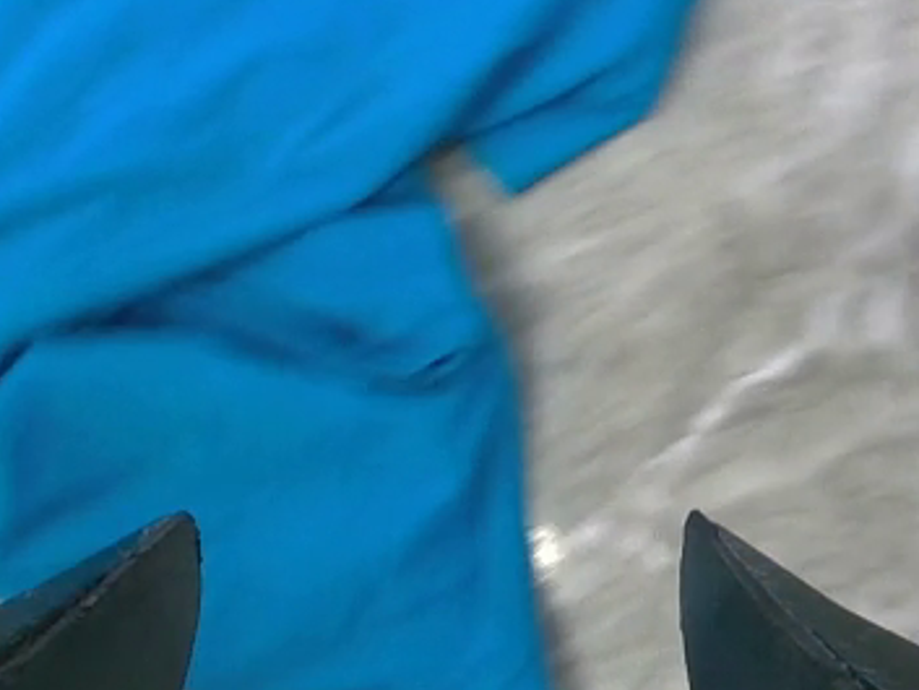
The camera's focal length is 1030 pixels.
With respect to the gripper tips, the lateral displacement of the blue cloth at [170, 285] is 9 centimetres left.
